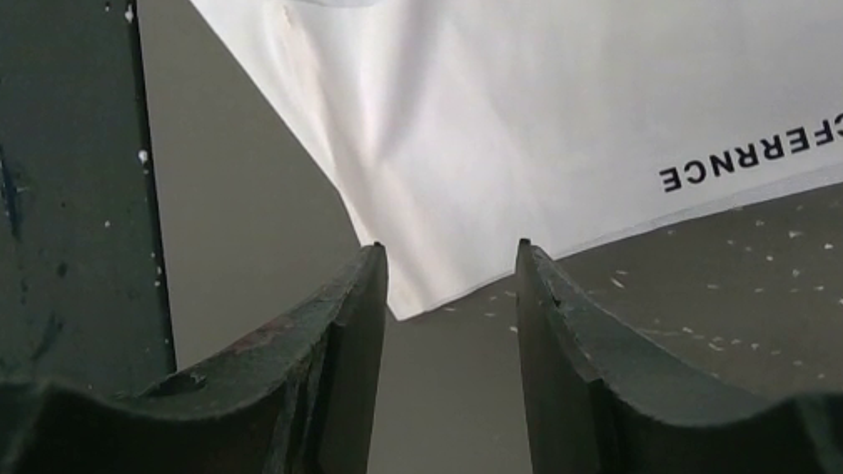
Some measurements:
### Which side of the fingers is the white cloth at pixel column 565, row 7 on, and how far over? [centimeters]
right by 3.6

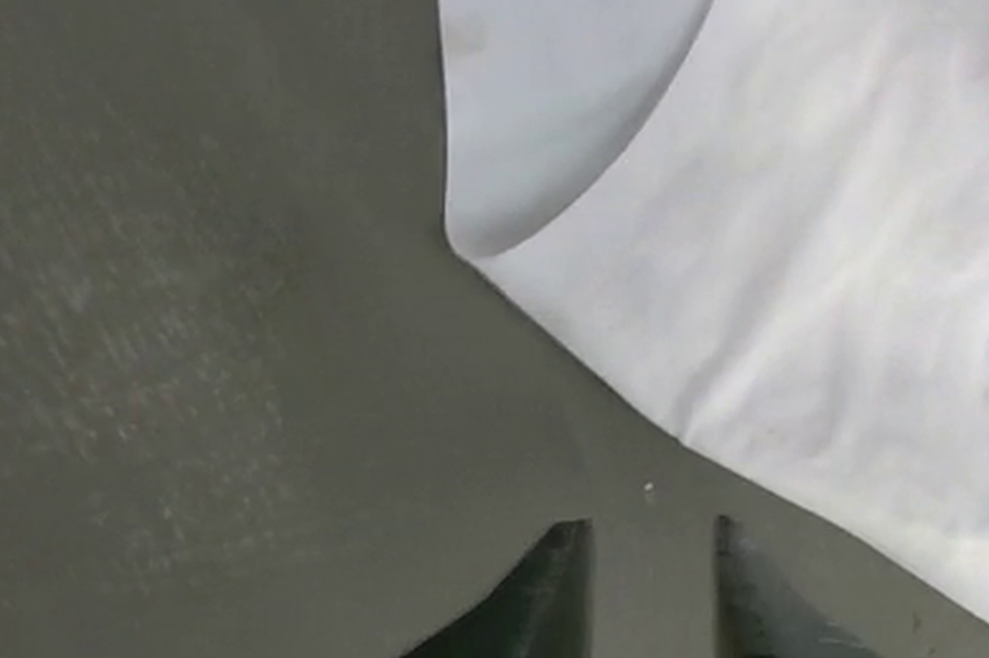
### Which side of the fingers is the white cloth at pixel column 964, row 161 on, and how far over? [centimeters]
right by 5.7

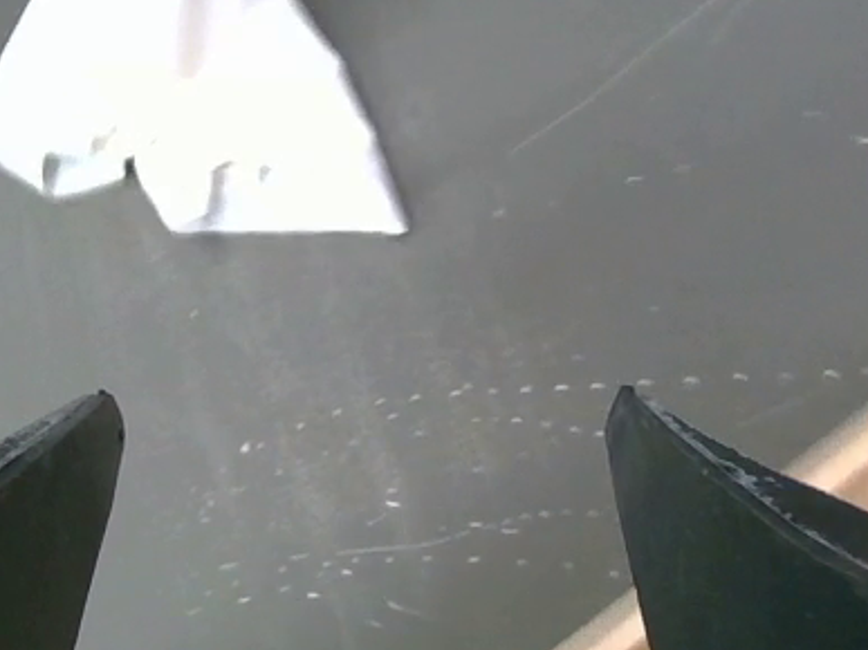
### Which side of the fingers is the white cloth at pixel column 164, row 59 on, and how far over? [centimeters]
left by 7.9

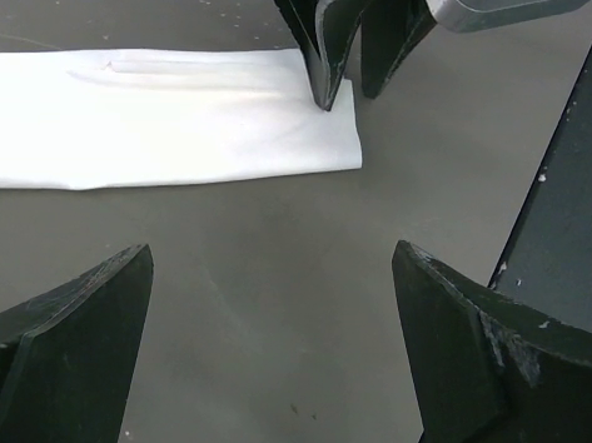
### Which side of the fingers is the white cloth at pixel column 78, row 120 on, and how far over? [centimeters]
left by 10.4

